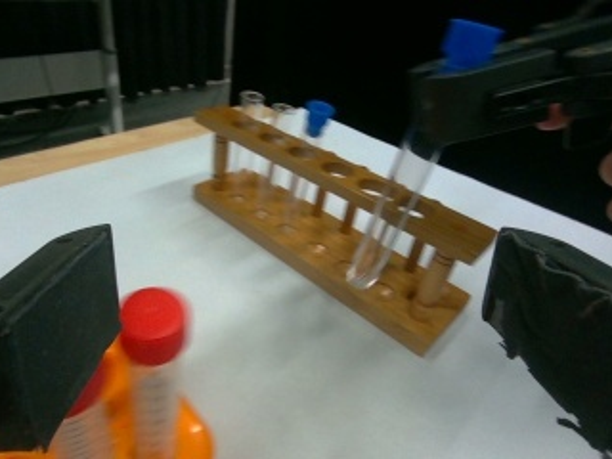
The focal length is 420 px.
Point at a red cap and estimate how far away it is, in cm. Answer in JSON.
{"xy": [153, 306], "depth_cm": 11.7}
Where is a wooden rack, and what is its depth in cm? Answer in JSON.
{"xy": [412, 303], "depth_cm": 27.4}
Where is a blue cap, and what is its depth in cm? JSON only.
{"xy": [471, 37], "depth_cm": 14.1}
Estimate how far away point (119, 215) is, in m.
0.360
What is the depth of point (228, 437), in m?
0.212
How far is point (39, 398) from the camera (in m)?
0.064
